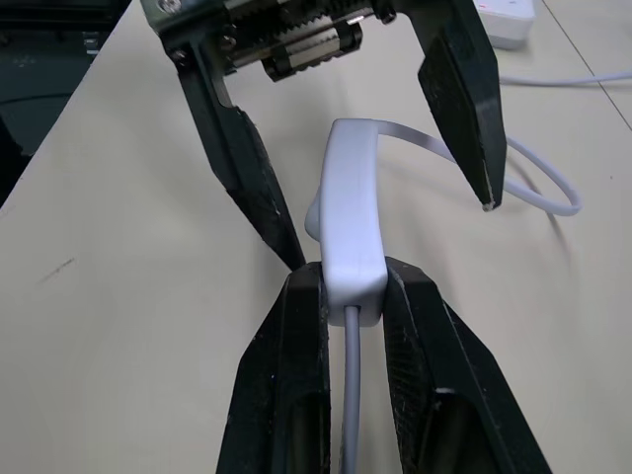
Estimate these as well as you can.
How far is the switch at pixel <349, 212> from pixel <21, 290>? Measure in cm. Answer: 16.5 centimetres.
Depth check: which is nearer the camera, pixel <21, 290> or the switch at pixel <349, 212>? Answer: The switch at pixel <349, 212>.
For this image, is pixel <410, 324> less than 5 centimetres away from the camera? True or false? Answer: False.
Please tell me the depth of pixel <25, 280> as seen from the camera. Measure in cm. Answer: 17.7 centimetres.
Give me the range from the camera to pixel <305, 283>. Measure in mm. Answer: 80 millimetres.
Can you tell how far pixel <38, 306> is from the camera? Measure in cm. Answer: 17.1 centimetres.
